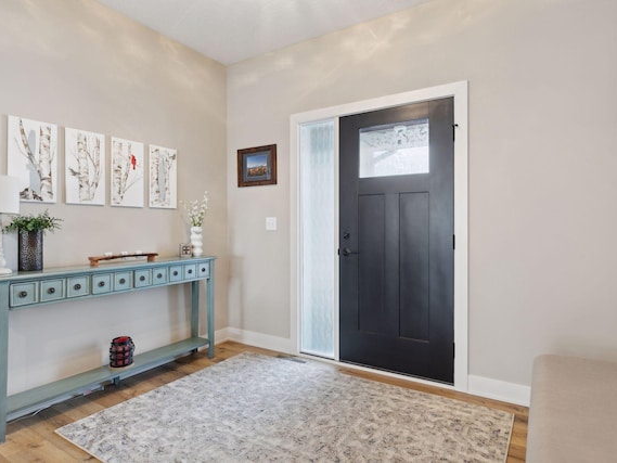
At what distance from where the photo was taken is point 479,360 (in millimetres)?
2557

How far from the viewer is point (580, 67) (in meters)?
2.24

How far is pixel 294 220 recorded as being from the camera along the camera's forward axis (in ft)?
11.1

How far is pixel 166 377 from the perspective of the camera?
2.86m

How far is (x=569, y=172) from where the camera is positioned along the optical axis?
89.4 inches

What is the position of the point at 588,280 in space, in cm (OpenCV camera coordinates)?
(168, 29, 223)

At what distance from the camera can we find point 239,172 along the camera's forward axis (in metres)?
3.79

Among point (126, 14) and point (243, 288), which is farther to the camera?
point (243, 288)

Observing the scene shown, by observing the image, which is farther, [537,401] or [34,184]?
[34,184]

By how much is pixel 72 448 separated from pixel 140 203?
176 cm

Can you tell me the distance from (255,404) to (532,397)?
1579mm

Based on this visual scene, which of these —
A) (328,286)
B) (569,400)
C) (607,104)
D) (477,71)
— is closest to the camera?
(569,400)

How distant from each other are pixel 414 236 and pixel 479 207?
491 mm

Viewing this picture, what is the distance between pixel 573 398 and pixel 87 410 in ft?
8.63

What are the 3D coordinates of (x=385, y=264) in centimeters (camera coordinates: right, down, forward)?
(60, 26, 292)

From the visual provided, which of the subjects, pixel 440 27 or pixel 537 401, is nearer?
pixel 537 401

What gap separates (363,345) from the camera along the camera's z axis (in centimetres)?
304

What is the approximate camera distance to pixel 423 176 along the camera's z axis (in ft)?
9.01

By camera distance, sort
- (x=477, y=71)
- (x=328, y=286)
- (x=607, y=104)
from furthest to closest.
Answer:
(x=328, y=286) > (x=477, y=71) > (x=607, y=104)

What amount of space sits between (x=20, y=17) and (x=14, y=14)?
0.10 feet

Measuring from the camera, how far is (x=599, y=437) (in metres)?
1.16

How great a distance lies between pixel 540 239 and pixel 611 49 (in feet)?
3.79

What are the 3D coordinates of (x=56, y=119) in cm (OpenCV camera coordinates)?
(-172, -76, 253)
